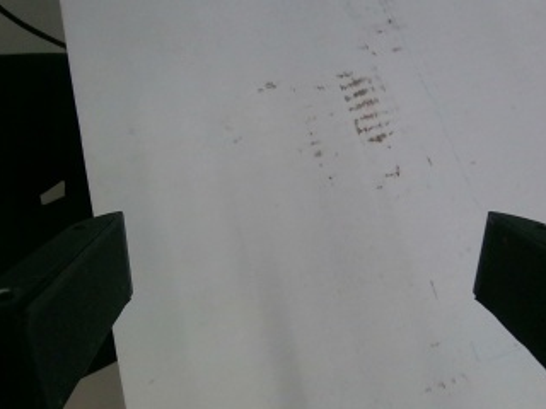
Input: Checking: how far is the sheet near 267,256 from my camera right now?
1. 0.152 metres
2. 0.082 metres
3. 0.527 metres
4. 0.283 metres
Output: 4.
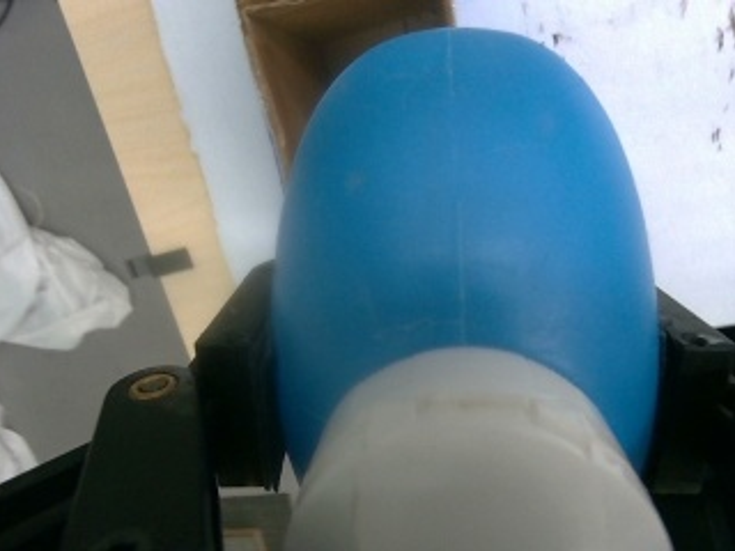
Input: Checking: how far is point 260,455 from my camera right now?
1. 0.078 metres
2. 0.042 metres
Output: 1.
